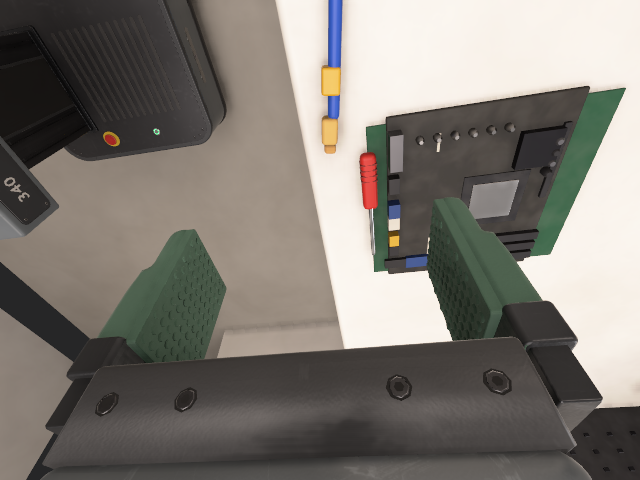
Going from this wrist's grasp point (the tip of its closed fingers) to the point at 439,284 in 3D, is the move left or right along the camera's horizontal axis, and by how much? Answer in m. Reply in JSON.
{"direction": "right", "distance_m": 0.048}

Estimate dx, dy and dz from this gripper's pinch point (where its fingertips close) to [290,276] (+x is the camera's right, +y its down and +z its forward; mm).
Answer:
(-167, 205, 1603)

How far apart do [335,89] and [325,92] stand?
0.046 feet

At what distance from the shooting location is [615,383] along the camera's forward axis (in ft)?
3.289

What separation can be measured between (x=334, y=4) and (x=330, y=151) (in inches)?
7.04

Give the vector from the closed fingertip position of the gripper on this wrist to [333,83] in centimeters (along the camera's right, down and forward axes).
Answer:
(1.9, -21.2, 27.2)

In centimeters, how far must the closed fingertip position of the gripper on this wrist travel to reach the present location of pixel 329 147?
36.3

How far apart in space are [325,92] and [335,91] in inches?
0.53

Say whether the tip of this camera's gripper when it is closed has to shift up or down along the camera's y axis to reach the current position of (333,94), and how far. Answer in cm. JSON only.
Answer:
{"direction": "up", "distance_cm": 20.2}

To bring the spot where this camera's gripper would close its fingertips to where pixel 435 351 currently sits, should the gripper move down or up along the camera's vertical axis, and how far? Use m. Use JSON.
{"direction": "down", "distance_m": 0.019}

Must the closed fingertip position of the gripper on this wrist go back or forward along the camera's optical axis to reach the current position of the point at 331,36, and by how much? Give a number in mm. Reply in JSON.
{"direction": "forward", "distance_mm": 242}

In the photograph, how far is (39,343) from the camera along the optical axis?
2163 mm

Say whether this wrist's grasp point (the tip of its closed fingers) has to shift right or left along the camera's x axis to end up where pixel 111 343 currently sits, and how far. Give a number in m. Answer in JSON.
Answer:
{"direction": "left", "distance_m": 0.056}

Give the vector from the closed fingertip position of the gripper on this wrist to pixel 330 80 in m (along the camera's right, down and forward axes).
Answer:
(0.015, -0.215, 0.270)

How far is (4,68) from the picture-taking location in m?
0.701

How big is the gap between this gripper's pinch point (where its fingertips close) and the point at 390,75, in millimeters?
380

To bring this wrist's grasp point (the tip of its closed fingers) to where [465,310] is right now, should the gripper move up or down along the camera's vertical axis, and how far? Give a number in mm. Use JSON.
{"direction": "down", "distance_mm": 17}

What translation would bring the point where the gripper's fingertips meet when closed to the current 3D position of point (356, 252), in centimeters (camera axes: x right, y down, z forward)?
(7.7, 2.2, 50.0)

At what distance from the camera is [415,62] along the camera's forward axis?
1.333 feet

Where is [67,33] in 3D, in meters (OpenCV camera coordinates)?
(-0.649, -0.531, 0.779)
